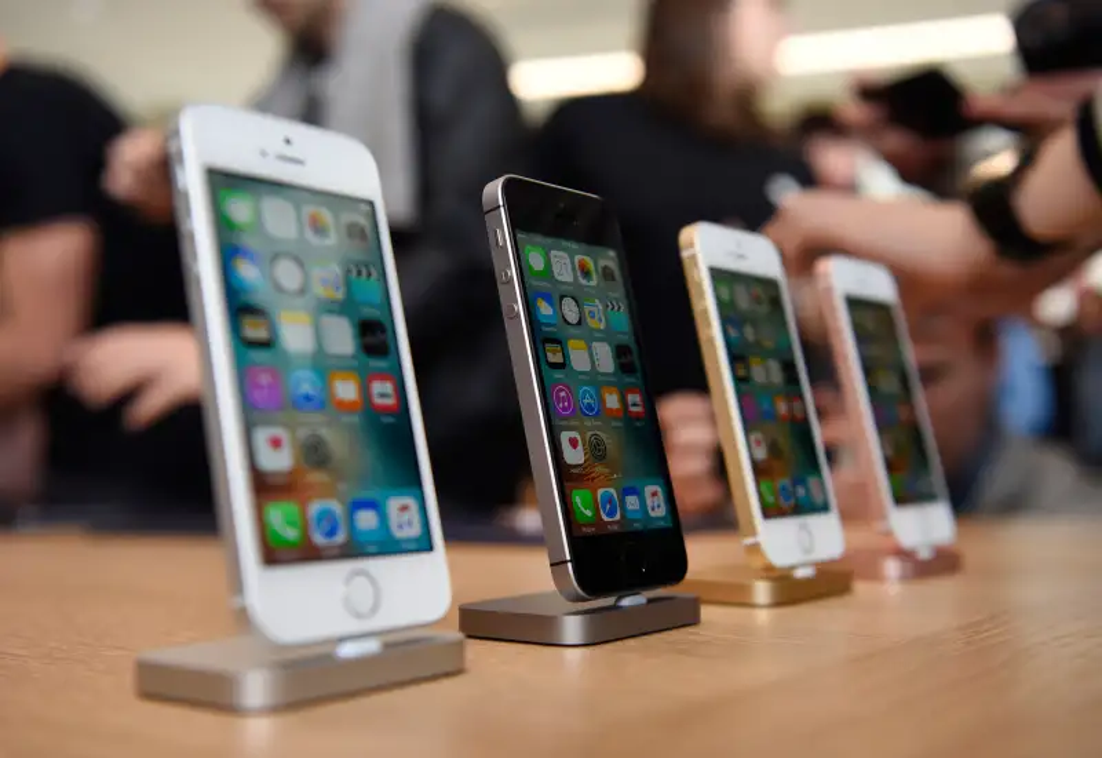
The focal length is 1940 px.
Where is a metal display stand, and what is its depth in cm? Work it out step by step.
Location: (294, 669)
Endpoints: (137, 682), (462, 655)
Size in the image = √((462 - 137)² + (682 - 655)²) = 326 px
True size ≈ 7.5 cm
Depth = focal length × true size / size in the image = 1940 × 7.5 / 326 = 44.6 cm
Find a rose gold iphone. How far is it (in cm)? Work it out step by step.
Location: (885, 401)
Endpoints: (846, 258), (926, 547)
Size in the image = √((926 - 846)² + (547 - 258)²) = 300 px
True size ≈ 11.4 cm
Depth = focal length × true size / size in the image = 1940 × 11.4 / 300 = 73.7 cm
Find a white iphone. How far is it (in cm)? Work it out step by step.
Location: (306, 379)
Endpoints: (252, 115), (356, 636)
Size in the image = √((356 - 252)² + (636 - 115)²) = 531 px
True size ≈ 12.9 cm
Depth = focal length × true size / size in the image = 1940 × 12.9 / 531 = 47.1 cm
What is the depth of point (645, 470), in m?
0.57
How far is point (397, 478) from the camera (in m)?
0.49
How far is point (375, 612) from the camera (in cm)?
46.5
